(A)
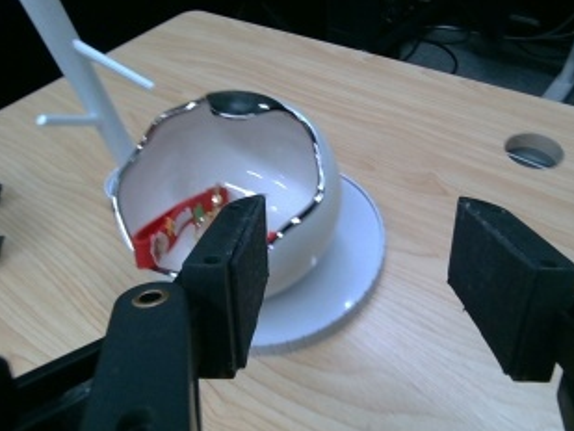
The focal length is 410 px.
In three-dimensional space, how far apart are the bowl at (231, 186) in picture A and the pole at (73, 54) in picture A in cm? 13.2cm
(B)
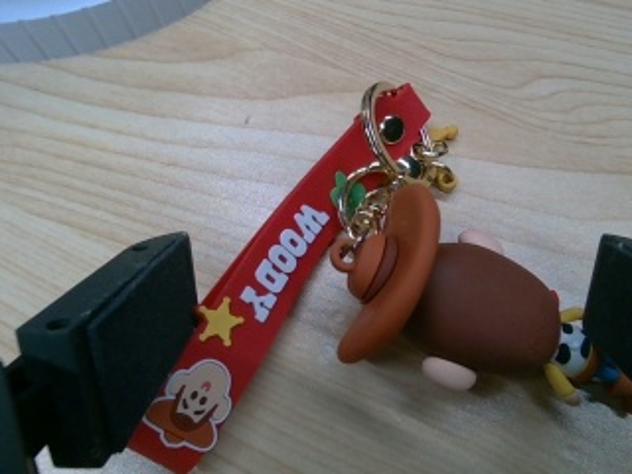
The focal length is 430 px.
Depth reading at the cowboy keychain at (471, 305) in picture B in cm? 8.2cm
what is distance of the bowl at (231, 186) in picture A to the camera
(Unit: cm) 29.8cm
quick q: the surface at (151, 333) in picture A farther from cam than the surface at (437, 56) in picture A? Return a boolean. false
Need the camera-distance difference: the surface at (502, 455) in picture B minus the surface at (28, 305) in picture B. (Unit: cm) -2.6cm
